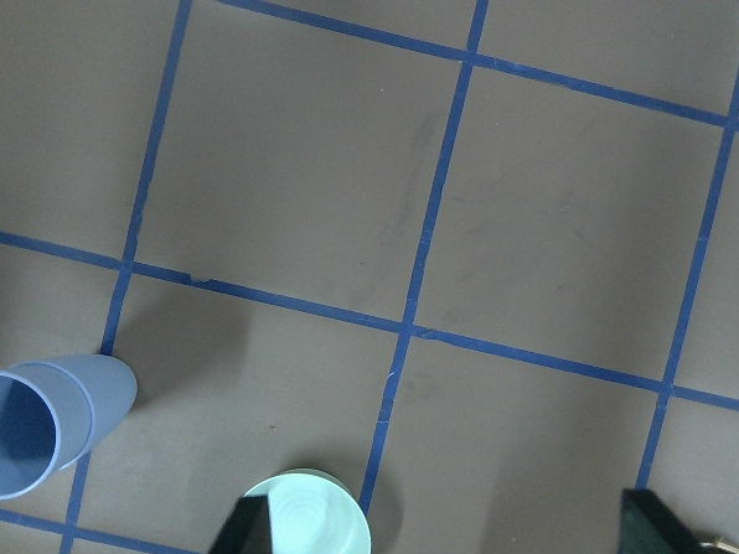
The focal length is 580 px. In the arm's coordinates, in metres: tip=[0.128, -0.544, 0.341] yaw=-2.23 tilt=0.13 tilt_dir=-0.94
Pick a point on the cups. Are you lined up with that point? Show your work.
Cups: pixel (56, 420)
Spot straight below the gripper: (401, 369)
Error right in the image ≈ -0.218 m
Error up in the image ≈ -0.009 m
Image right, in the arm's axes = (cos(yaw), sin(yaw)) = (cos(-2.23), sin(-2.23)) = (-0.612, -0.790)
Image up, in the arm's axes = (-sin(yaw), cos(yaw)) = (0.790, -0.612)
Move = error right · image right + error up · image up = -0.218 · (-0.612, -0.790) + (-0.009) · (0.790, -0.612) = (0.126, 0.178) m
New position = tip + move = (0.128, -0.544) + (0.126, 0.178) = (0.254, -0.366) m
Distance to move = √(0.126² + 0.178²) = 0.218 m
Lined up (within 0.02 m)? 0.218 ≥ 0.02, so no
